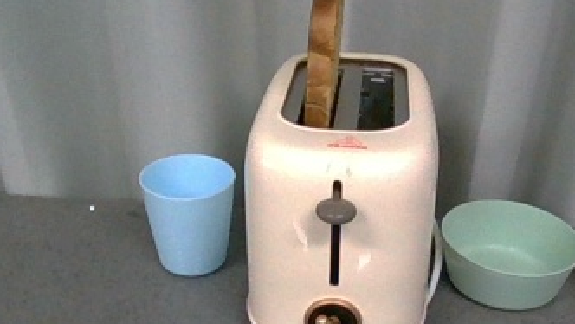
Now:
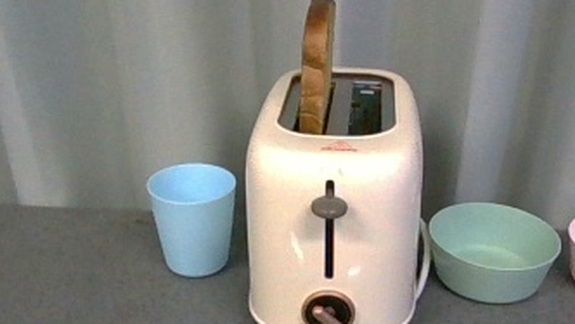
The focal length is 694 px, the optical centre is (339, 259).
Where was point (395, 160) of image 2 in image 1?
[408, 159]
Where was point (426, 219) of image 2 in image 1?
[439, 218]
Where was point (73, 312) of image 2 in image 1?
[59, 314]
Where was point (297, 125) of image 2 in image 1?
[301, 117]
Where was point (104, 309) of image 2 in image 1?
[92, 311]
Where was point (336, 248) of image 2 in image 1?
[343, 254]
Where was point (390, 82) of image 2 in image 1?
[403, 70]
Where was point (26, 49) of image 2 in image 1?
[12, 29]
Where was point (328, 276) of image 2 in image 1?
[333, 283]
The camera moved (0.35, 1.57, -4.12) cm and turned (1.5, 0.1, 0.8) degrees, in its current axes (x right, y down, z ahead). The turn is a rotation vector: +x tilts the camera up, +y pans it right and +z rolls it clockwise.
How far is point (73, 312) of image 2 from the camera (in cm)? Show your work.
In image 1: (59, 314)
Lens distortion: small
Without the rotation = (59, 314) rotated by (-1.5, -0.1, -0.8) degrees = (58, 336)
Parallax in y = 336 - 312 = 24 px
Pixels from centre = 336 - 259 = 77 px
Depth = (focal length * move down - pixels from centre * move ahead) / parallax = (694 * 1.57 - 77 * (-4.12)) / 24 = (1089.58 - (-317.24)) / 24 = 1406.82 / 24 = 58.6 cm
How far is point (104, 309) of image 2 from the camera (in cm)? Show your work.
In image 1: (92, 311)
Lens distortion: small
Without the rotation = (92, 311) rotated by (-1.5, -0.1, -0.8) degrees = (91, 333)
Parallax in y = 333 - 309 = 24 px
Pixels from centre = 333 - 259 = 74 px
Depth = (focal length * move down - pixels from centre * move ahead) / parallax = (694 * 1.57 - 74 * (-4.12)) / 24 = (1089.58 - (-304.88)) / 24 = 1394.46 / 24 = 58.1 cm
